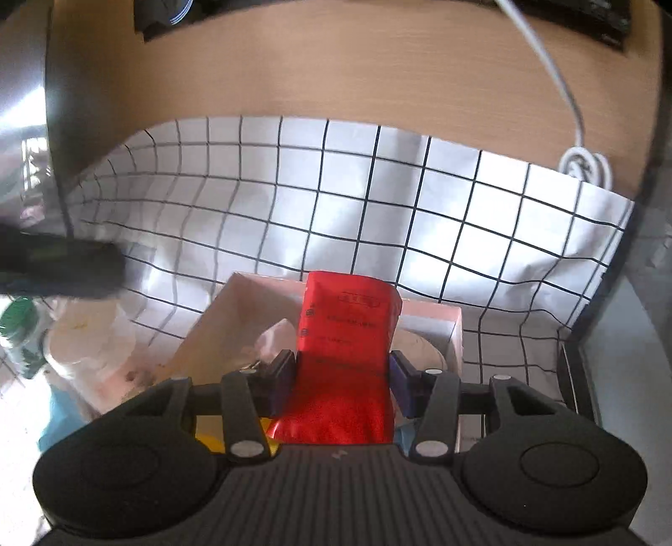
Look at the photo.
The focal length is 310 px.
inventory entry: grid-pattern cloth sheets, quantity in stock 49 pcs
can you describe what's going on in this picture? a black gripper is holding a red packet in front of an open, pale box with a few items in it. behind it is a white sheet with a black grid pattern, with a wooden panel above. some containers sit off to the left, and a white cable hangs down at the upper right.
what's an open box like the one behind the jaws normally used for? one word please storage
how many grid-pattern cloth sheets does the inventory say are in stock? the inventory lists 49 pcs in stock.
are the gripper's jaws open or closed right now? they're closed around an item, held apart by its width.
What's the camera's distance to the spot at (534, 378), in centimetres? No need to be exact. 24 cm
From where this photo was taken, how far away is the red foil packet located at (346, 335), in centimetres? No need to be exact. 13 cm
